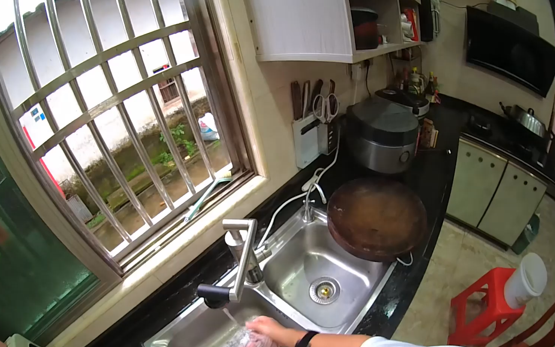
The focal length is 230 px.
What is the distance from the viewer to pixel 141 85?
532mm

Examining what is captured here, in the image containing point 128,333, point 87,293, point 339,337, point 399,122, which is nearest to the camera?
point 339,337

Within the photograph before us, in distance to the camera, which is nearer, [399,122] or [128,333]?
[128,333]

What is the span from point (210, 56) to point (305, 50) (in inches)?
11.83

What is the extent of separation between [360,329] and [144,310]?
0.612 metres

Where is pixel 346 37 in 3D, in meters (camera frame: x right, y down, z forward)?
(0.145, -0.279, 0.399)

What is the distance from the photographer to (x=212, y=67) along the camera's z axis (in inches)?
25.16

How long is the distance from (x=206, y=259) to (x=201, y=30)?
714 mm

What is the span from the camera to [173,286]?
593mm

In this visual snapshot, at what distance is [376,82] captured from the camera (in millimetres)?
1396

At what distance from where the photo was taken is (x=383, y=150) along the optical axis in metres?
0.814

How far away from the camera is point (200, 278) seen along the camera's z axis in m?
0.654

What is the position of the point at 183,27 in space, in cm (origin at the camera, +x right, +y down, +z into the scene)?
(-26.6, -44.8, 55.3)

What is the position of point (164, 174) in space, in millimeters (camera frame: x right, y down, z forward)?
(-2020, -10, 3811)

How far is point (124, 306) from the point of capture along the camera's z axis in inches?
18.49

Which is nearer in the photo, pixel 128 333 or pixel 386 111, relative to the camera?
pixel 128 333

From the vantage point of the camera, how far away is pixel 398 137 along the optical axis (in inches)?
31.36

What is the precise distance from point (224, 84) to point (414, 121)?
27.33 inches

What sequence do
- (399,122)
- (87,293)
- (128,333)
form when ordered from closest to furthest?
(87,293)
(128,333)
(399,122)

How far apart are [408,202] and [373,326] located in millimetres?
446

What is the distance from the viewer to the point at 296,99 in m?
0.755

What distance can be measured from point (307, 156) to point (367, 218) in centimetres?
32.8
